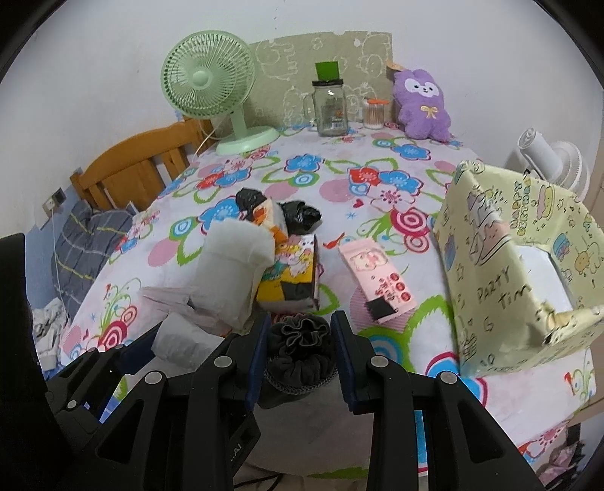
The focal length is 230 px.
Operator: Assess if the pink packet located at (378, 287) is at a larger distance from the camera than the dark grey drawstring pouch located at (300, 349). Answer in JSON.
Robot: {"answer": true}
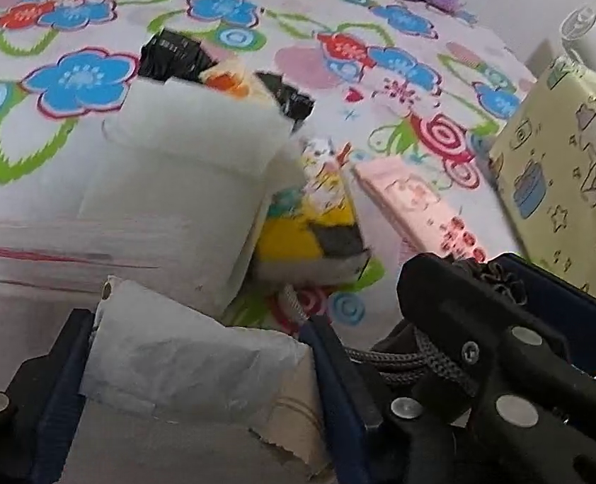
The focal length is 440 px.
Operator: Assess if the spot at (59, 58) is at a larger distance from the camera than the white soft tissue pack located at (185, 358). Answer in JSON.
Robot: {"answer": true}
